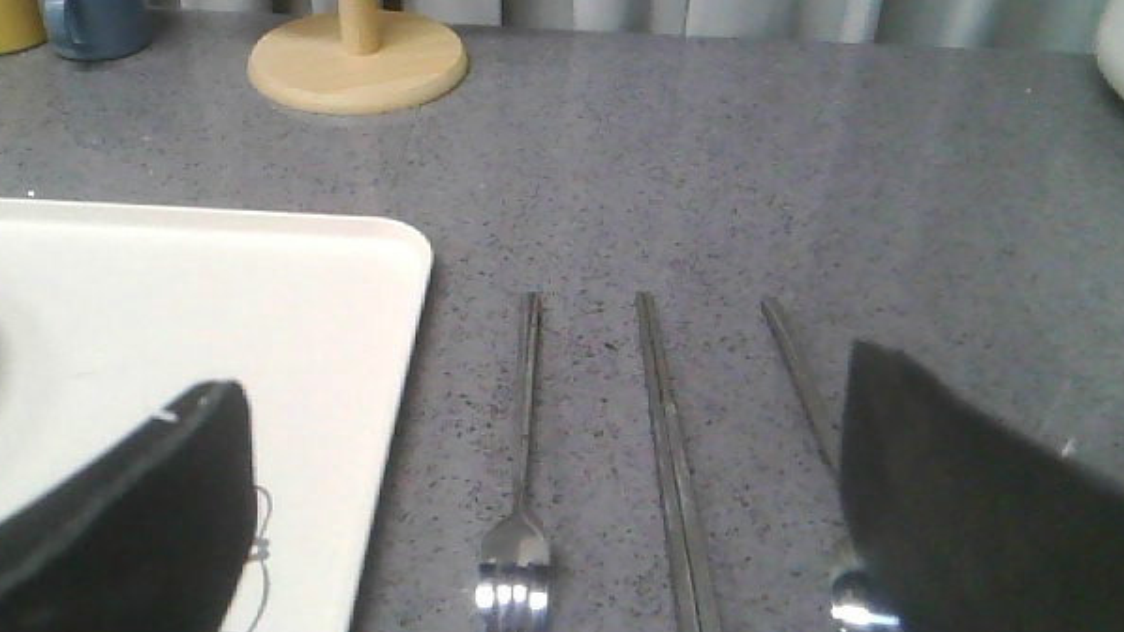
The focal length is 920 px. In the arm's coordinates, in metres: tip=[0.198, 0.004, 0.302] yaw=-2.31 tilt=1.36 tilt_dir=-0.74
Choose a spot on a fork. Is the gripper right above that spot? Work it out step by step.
Fork: at (515, 555)
Spot straight below the gripper: below the image
Offset right in the image ≈ -0.015 m
Offset up in the image ≈ 0.125 m
Image right, in the arm's axes = (cos(yaw), sin(yaw)) = (cos(-2.31), sin(-2.31)) = (-0.674, -0.739)
Image up, in the arm's axes = (-sin(yaw), cos(yaw)) = (0.739, -0.674)
Move = offset right · image right + offset up · image up = -0.015 · (-0.674, -0.739) + 0.125 · (0.739, -0.674) = (0.102, -0.073) m
Goal = tip + move = (0.198, 0.004) + (0.102, -0.073) = (0.300, -0.069) m
Length of the move = √(0.102² + (-0.073)²) = 0.125 m
Lined up (within 0.02 m)? 0.125 ≥ 0.02, so no
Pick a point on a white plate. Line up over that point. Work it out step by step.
White plate: at (111, 307)
Spot straight below the gripper: below the image
Offset right in the image ≈ -0.203 m
Offset up in the image ≈ 0.251 m
Image right, in the arm's axes = (cos(yaw), sin(yaw)) = (cos(-2.31), sin(-2.31)) = (-0.674, -0.739)
Image up, in the arm's axes = (-sin(yaw), cos(yaw)) = (0.739, -0.674)
Move = offset right · image right + offset up · image up = -0.203 · (-0.674, -0.739) + 0.251 · (0.739, -0.674) = (0.322, -0.019) m
Goal = tip + move = (0.198, 0.004) + (0.322, -0.019) = (0.520, -0.015) m
Length of the move = √(0.322² + (-0.019)²) = 0.323 m
Lined up already (within 0.02 m)? 0.323 ≥ 0.02, so no
